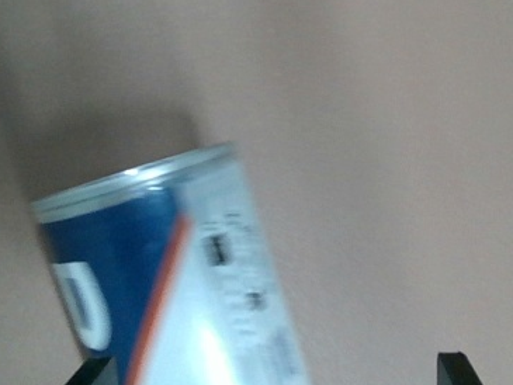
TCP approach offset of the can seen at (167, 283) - 1.5 cm
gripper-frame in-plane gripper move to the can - 3.7 cm to the left / 2.0 cm up
